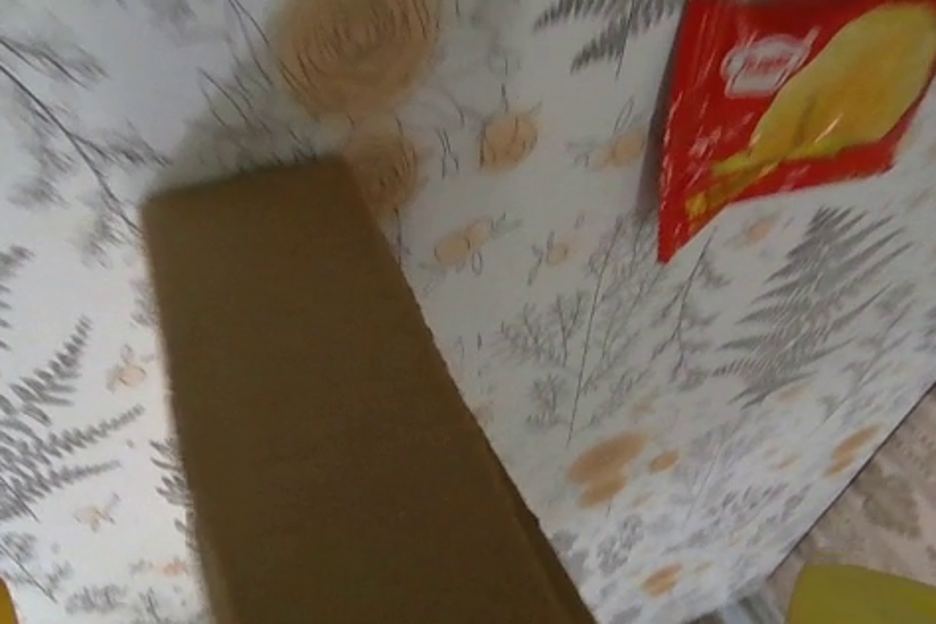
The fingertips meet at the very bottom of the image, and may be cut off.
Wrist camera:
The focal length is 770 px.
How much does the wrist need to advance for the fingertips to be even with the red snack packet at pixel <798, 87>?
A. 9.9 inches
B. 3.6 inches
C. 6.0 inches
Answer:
C.
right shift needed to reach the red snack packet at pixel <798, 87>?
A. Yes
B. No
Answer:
A.
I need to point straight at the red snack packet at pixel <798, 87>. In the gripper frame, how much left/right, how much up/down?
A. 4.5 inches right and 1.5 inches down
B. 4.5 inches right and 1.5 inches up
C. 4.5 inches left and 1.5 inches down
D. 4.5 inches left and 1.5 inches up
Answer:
B.
